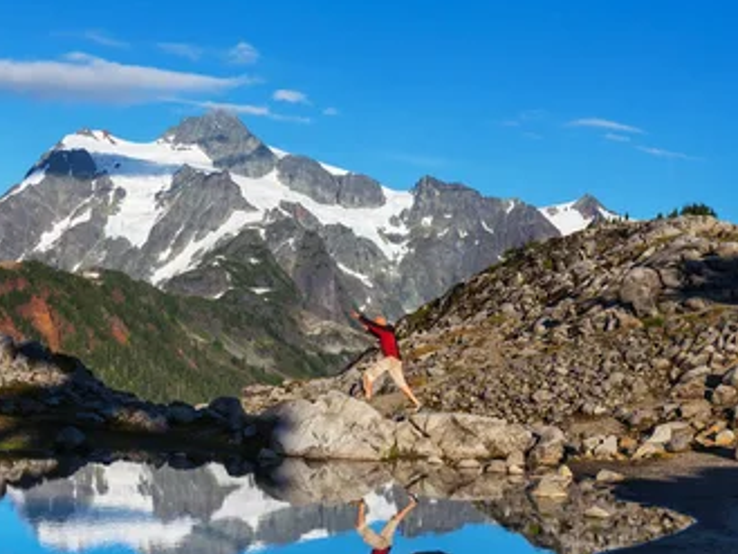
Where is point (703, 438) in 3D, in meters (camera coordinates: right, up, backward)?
(17.83, -8.62, -55.02)

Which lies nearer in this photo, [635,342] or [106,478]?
[106,478]

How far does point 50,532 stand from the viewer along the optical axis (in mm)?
35226

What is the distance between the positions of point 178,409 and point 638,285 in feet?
111

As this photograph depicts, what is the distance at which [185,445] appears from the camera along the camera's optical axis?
63.4 meters

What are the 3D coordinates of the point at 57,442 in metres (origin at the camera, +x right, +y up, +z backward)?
(-17.66, -9.43, -59.21)

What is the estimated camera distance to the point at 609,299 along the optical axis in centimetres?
7692

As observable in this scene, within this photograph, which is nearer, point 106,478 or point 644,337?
point 106,478

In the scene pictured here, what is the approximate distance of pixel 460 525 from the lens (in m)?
37.5

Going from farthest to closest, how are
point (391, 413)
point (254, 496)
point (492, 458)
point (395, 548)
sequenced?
point (391, 413), point (492, 458), point (254, 496), point (395, 548)

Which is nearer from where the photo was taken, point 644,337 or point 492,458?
point 492,458

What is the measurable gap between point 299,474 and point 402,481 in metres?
5.75

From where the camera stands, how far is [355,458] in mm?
57543

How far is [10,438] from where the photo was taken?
196ft

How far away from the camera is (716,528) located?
34187 millimetres

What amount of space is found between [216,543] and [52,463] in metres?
23.0

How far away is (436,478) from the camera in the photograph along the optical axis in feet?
165

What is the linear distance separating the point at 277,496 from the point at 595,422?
77.8 feet

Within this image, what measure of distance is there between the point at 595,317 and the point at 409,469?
26.1 meters

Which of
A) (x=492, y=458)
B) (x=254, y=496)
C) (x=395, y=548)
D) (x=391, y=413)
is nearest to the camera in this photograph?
(x=395, y=548)

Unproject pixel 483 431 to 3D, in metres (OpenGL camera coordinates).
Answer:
(6.26, -8.47, -56.67)

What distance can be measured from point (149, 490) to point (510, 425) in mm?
20748

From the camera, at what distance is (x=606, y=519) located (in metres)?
37.0
